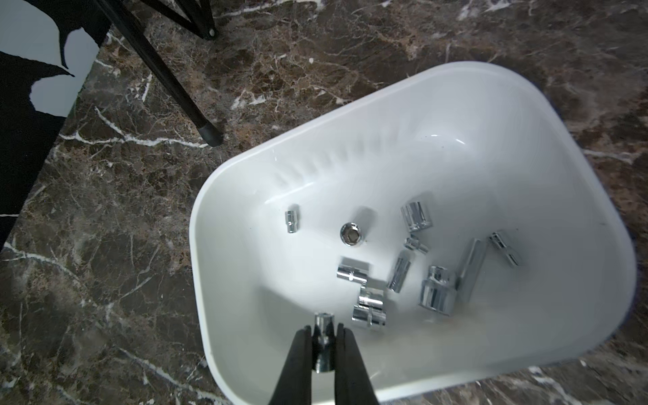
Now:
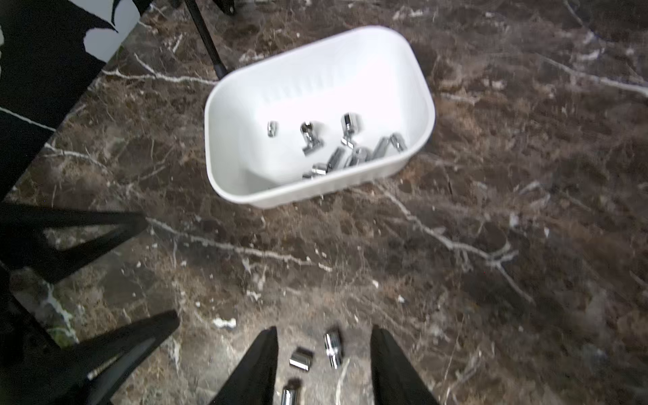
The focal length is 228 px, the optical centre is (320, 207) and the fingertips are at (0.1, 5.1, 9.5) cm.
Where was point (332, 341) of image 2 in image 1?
out of view
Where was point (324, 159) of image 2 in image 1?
[381, 272]
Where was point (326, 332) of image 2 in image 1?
out of view
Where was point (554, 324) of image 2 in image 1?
out of view
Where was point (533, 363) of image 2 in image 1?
out of view
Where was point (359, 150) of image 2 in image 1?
[440, 272]
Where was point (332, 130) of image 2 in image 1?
[389, 221]
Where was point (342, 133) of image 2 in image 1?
[406, 233]
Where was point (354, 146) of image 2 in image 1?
[429, 254]
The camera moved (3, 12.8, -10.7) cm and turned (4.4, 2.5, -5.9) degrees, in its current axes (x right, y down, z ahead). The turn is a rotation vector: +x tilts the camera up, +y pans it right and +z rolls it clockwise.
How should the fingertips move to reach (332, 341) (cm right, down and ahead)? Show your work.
Same point in image 1: out of view, so can't triangulate
Depth ~ 23.3 cm
Right of the camera ~ 1.2 cm
Down from the camera ~ 12.8 cm
From the fingertips = (right, down, depth) - fingertips = (1.2, 12.8, 23.3) - (0.1, 5.1, 9.5) = (1.1, 7.7, 13.8) cm
If I closed now, would that point be between the fingertips? no
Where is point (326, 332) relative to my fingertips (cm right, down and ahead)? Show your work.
Same point in image 1: out of view, so can't triangulate
Depth ~ 24.6 cm
Right of the camera ~ 0.7 cm
Down from the camera ~ 12.6 cm
From the fingertips = (right, down, depth) - fingertips = (0.7, 12.6, 24.6) - (0.1, 5.1, 9.5) = (0.6, 7.5, 15.1) cm
If I closed now, would that point be between the fingertips? no
